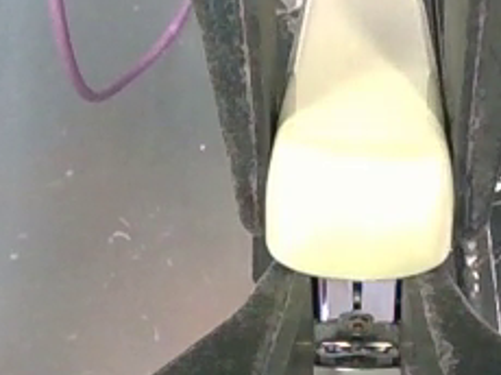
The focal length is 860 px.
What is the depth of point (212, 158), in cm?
52.7
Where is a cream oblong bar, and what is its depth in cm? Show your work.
Position in the image: (358, 197)
Endpoints: (279, 126), (443, 126)
Apparent size = 443 - 279 = 164 px
True size ≈ 2.5 cm
Depth = focal length * true size / apparent size = 860 * 2.5 / 164 = 13.1 cm
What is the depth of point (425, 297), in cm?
11.4
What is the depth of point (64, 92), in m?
0.587
